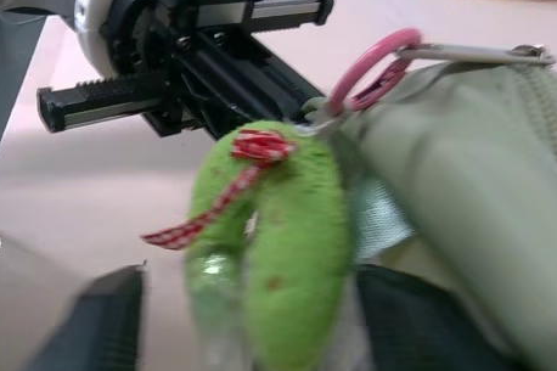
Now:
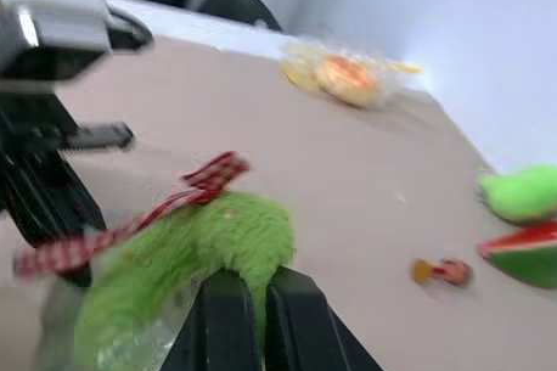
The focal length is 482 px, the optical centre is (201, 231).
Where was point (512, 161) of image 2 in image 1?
out of view
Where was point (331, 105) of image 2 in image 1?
[521, 3]
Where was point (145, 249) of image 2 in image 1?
moved
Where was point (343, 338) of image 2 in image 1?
on the gripper
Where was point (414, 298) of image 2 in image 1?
out of view
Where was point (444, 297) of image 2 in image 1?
out of view
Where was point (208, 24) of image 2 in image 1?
out of view
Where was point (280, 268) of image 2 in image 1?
on the gripper
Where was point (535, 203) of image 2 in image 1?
out of view
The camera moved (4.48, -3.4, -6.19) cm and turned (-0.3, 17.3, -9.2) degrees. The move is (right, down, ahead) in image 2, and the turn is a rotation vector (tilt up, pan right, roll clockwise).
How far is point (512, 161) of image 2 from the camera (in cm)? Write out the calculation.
Same point in image 1: out of view, so can't triangulate
Estimated depth ≈ 68.6 cm
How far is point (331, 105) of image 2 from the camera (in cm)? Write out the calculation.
Same point in image 1: (521, 3)
Lens distortion: too large to triangulate
Estimated depth ≈ 70.9 cm
